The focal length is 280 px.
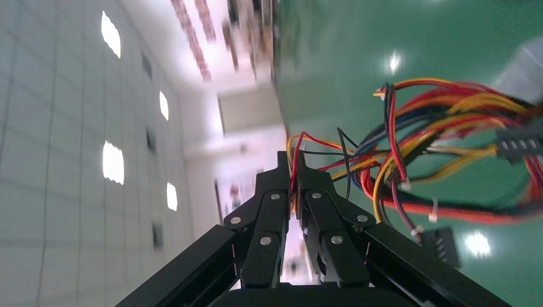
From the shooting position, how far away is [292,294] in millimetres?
71
